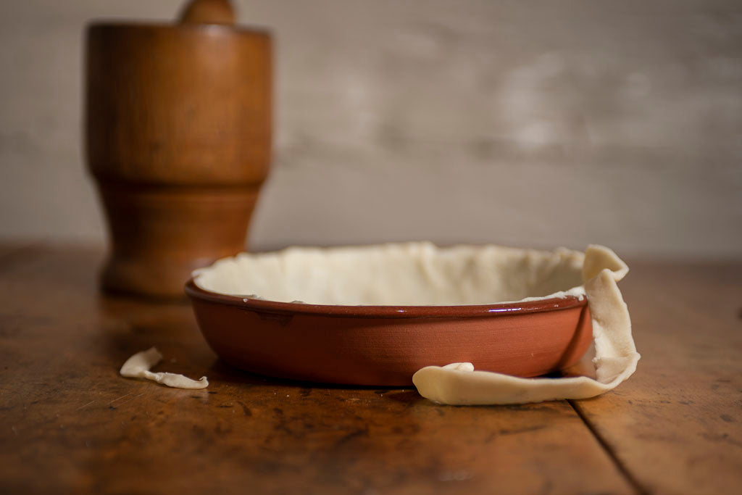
Input: Please verify whether the lens is less than 1500 millimetres from the redware pie plate. Yes or no?
Output: yes
Input: in the picture how much farther away the spot at pixel column 176, row 131 is than the reddish-brown clay bowl at pixel column 390, row 335
I need it in millimeters. A rough figure will do.
Output: roughly 313 millimetres
Input: Need depth of the spot at pixel column 222, row 272 from the camera. I need it in millimeters. A rough figure will do.
Output: roughly 787 millimetres
Input: How far is the dough scrap on table at pixel column 161, row 377 to the reddish-brown clay bowl at pixel column 390, row 335? I need it in millimeters. A rough figure will do.
Output: roughly 137 millimetres
Input: Is the dough scrap on table at pixel column 161, row 377 in excess of 1100 millimetres from the lens? Yes or no?
Output: no
